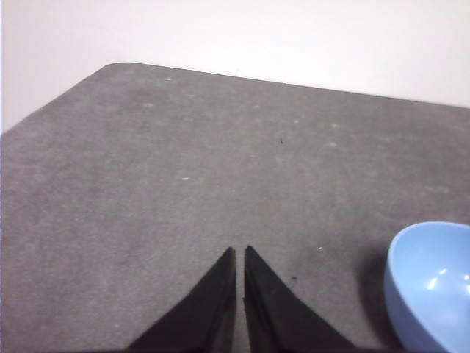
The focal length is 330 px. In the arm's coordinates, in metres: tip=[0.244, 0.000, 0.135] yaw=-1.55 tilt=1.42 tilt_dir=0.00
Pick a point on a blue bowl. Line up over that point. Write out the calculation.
Blue bowl: at (427, 283)
Spot straight below the gripper: below the image
Gap right in the image ~ 0.161 m
Gap up in the image ~ 0.102 m
Image right, in the arm's axes = (cos(yaw), sin(yaw)) = (cos(-1.55), sin(-1.55)) = (0.021, -1.000)
Image up, in the arm's axes = (-sin(yaw), cos(yaw)) = (1.000, 0.021)
Move = gap right * image right + gap up * image up = 0.161 * (0.021, -1.000) + 0.102 * (1.000, 0.021) = (0.105, -0.159) m
Goal = tip + move = (0.244, 0.000) + (0.105, -0.159) = (0.349, -0.159) m
Distance to move = sqrt(0.105**2 + (-0.159)**2) = 0.191 m
Lined up before the move (within 0.02 m)? 0.191 >= 0.02, so no
